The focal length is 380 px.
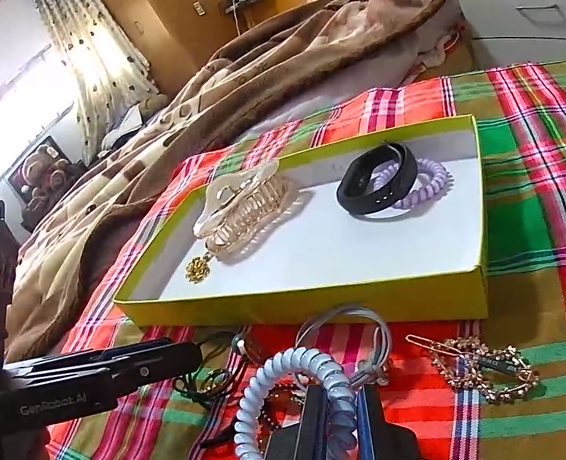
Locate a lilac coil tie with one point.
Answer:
(432, 186)

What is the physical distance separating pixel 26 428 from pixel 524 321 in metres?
0.23

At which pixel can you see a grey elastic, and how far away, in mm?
(347, 332), 191 mm

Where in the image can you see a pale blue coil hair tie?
(274, 400)

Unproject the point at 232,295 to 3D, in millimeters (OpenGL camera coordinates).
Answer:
(-28, -36, -208)

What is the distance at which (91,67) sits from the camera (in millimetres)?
2257

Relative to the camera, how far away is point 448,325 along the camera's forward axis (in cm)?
16.2

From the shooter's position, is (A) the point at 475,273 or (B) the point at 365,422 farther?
(A) the point at 475,273

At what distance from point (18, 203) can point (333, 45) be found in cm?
235.6

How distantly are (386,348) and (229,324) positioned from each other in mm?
117

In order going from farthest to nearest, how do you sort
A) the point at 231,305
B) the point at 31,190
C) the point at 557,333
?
1. the point at 31,190
2. the point at 231,305
3. the point at 557,333

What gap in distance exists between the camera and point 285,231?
29.1 cm

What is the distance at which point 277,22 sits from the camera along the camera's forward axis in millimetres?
1374

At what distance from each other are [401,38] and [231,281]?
0.69 meters

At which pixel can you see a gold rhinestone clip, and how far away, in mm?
[489,372], 135 mm

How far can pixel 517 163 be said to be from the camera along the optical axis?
8.79 inches

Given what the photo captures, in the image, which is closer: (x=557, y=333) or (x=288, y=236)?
(x=557, y=333)

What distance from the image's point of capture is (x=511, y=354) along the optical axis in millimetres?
132

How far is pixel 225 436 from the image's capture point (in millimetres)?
175

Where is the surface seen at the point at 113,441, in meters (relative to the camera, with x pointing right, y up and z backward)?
(-0.128, -0.142, -0.221)

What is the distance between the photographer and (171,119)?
1207 mm
